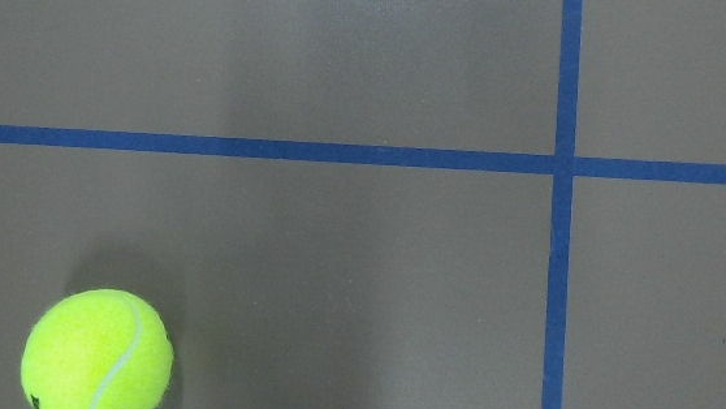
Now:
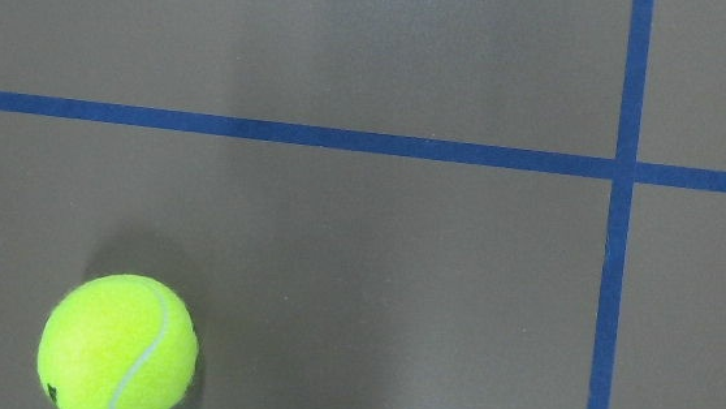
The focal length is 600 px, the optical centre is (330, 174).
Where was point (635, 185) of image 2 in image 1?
[575, 178]
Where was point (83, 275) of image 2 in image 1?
[63, 292]
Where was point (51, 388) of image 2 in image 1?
[34, 399]
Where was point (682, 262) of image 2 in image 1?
[623, 248]
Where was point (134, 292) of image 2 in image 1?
[109, 305]
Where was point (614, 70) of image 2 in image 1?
[550, 73]
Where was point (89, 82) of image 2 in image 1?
[60, 110]
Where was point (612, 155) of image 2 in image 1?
[552, 151]
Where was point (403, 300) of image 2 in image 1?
[366, 298]
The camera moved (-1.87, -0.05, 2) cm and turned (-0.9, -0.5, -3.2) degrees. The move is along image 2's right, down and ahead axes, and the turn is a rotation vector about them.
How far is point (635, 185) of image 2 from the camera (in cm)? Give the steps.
Match in image 1: (575, 178)
Lens distortion: small
With the camera's turn undone = (575, 178) rotated by (0.9, 0.5, 3.2) degrees = (581, 182)
Disparity in x = 581 - 635 = -54 px
Pixels from centre = 581 - 330 = 251 px
Depth = (focal length * move right - pixels from centre * move ahead) / disparity = (600 * (-1.87) - 251 * 2) / (-54) = (-1122 - 502) / (-54) = -1624 / (-54) = 30.1 cm
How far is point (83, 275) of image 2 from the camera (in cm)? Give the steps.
Match in image 1: (63, 292)
Lens distortion: small
With the camera's turn undone = (63, 292) rotated by (0.9, 0.5, 3.2) degrees = (64, 267)
Disparity in x = 64 - 83 = -19 px
Pixels from centre = 64 - 330 = -266 px
Depth = (focal length * move right - pixels from centre * move ahead) / disparity = (600 * (-1.87) - (-266) * 2) / (-19) = (-1122 - (-532)) / (-19) = -590 / (-19) = 31.1 cm
